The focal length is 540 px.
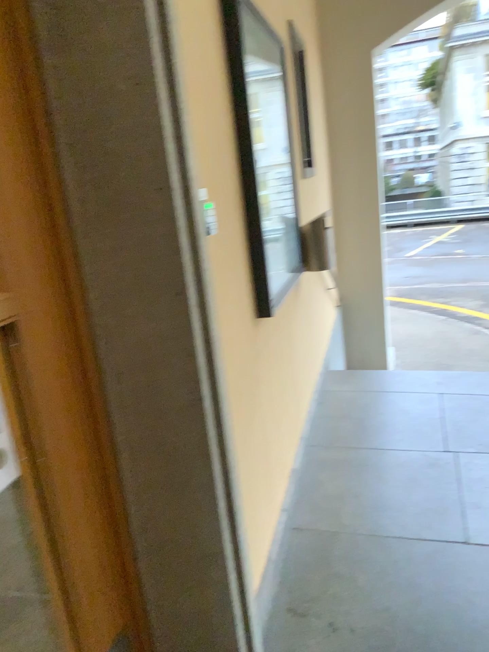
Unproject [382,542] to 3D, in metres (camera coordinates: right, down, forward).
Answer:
(0.52, 0.84, 2.04)

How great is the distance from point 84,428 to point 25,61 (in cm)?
78

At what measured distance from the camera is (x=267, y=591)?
1773 mm

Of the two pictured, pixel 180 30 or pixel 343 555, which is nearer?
pixel 180 30

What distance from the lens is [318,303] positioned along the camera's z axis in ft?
10.8

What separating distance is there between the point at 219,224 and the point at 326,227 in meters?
1.56

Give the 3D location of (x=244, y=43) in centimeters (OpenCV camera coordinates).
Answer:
(0, -94, 185)

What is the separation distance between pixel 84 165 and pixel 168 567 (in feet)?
3.37

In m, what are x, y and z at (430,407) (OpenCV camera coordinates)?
(1.07, 0.51, 3.12)

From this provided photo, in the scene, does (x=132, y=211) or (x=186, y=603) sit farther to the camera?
(x=186, y=603)

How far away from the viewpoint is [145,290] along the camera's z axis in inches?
48.7

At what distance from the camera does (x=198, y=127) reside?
1328 mm

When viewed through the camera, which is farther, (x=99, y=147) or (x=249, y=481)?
(x=249, y=481)

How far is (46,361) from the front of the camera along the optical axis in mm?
1112

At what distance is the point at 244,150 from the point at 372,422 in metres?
1.79

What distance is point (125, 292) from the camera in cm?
124

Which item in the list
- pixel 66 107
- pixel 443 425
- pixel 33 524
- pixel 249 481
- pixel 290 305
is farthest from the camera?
pixel 443 425

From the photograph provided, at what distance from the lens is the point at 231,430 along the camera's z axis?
4.57 ft

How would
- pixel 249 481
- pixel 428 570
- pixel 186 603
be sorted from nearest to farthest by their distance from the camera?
pixel 186 603, pixel 249 481, pixel 428 570

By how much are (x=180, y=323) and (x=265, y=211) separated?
820mm

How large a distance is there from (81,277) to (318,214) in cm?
198

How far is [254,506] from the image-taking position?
5.89 feet

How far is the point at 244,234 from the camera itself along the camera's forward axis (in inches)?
71.1
